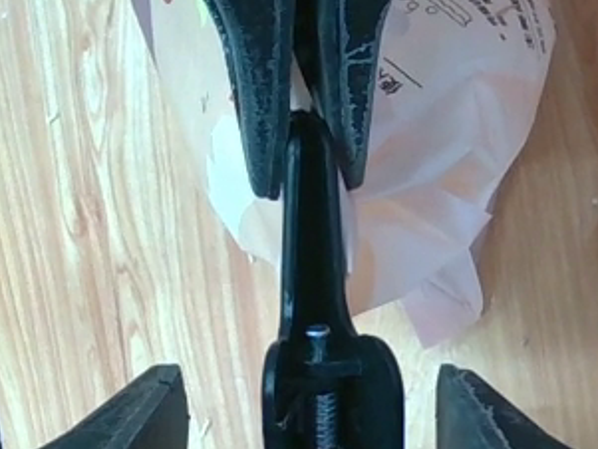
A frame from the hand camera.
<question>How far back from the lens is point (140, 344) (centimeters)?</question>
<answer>34.4 cm or so.</answer>
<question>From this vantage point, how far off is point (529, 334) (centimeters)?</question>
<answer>The camera is 29.5 cm from point (529, 334).</answer>
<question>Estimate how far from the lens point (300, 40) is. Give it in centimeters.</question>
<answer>Depth: 13.0 cm.</answer>
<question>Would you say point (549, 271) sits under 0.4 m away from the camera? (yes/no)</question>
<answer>yes</answer>
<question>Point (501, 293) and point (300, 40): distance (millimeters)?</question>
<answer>roughly 190 mm</answer>
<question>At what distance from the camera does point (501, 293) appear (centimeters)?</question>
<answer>It's roughly 29.9 cm from the lens.</answer>
